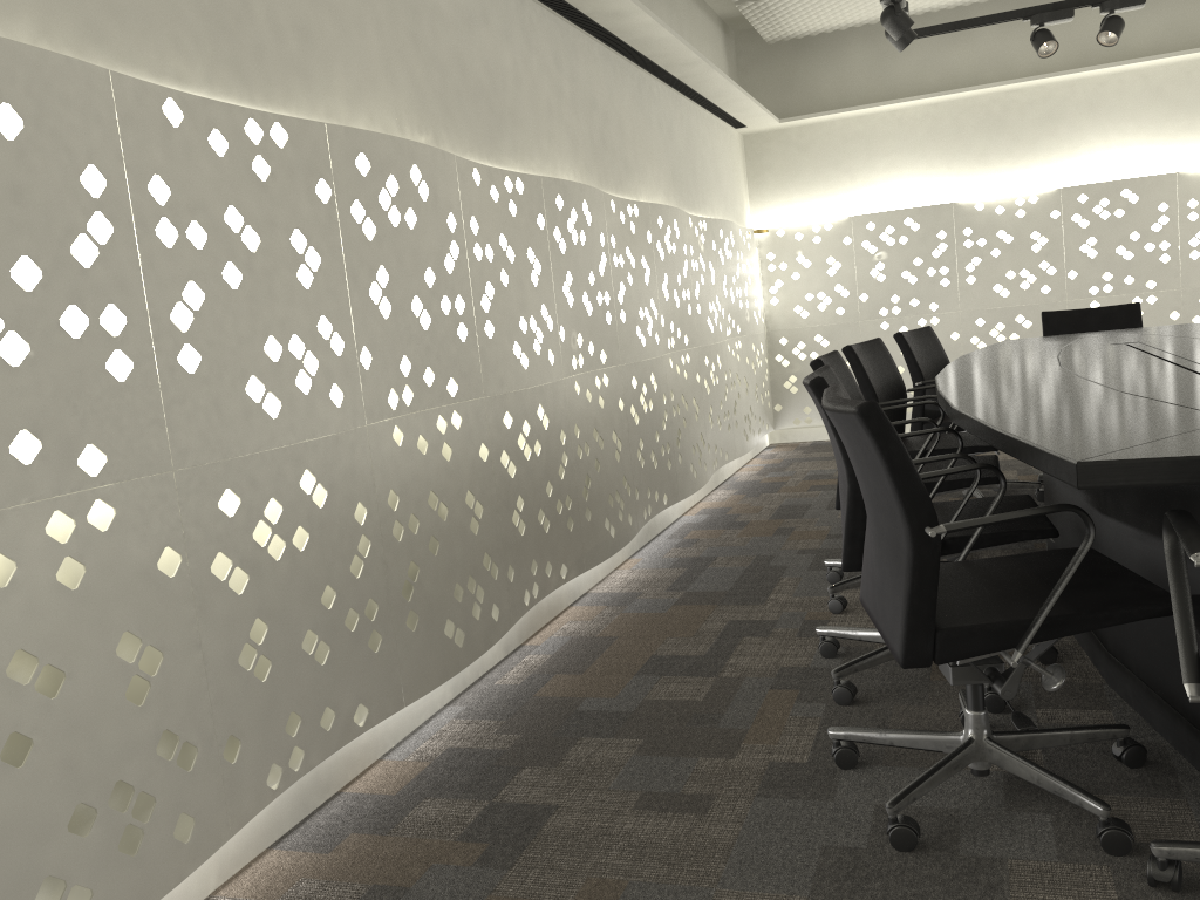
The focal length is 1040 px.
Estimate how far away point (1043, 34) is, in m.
4.545
